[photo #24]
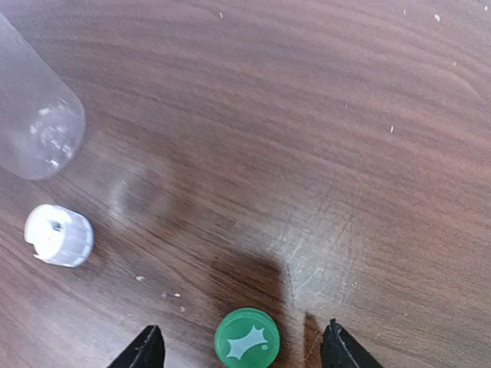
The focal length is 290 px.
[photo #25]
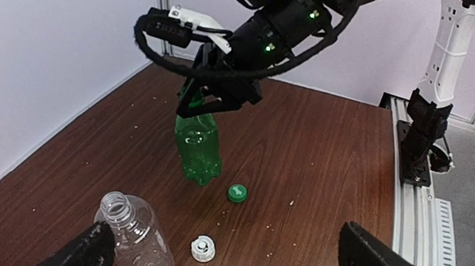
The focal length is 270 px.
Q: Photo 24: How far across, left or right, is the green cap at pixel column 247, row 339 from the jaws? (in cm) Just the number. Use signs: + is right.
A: 0.2
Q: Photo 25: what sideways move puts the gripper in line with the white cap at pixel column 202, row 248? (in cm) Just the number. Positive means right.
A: -3.1
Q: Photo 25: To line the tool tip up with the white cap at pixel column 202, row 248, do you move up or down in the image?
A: down
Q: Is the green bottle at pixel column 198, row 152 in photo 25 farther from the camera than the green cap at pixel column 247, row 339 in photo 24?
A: yes
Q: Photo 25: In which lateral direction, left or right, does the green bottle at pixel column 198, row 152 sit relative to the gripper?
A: left
